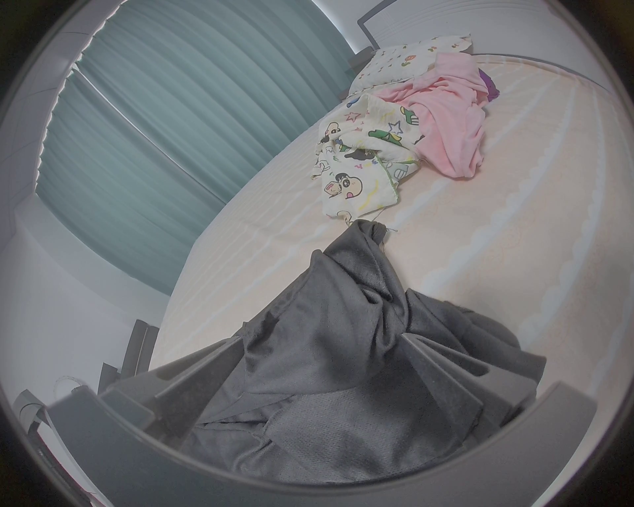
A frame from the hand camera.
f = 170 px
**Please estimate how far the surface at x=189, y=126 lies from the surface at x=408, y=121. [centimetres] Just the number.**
157.6

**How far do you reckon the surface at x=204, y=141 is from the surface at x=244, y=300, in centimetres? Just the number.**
146.8

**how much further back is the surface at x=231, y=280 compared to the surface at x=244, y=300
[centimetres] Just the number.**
7.5

